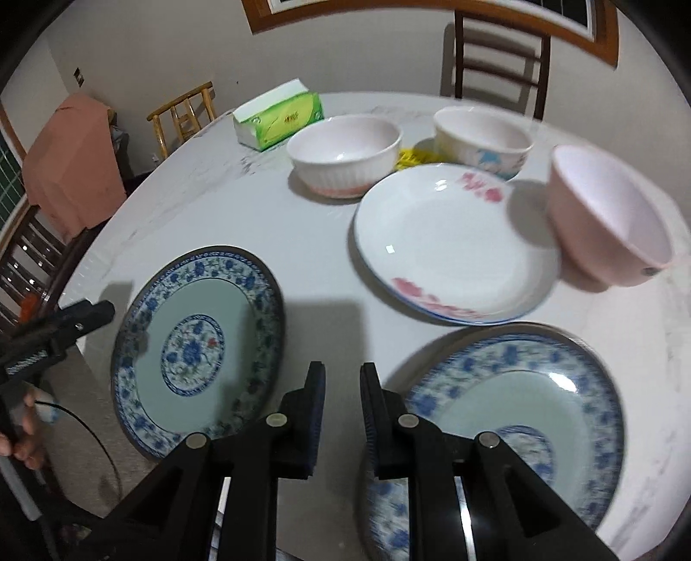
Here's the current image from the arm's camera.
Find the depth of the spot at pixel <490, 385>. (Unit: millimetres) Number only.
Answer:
143
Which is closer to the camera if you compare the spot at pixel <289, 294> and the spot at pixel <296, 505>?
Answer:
spot at pixel <296, 505>
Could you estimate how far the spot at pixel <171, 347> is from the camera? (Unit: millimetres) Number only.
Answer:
197
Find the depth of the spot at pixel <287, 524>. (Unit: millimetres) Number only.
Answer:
123
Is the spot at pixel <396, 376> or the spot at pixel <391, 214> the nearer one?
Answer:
spot at pixel <396, 376>
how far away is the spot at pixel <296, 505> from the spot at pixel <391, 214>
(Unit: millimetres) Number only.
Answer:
239
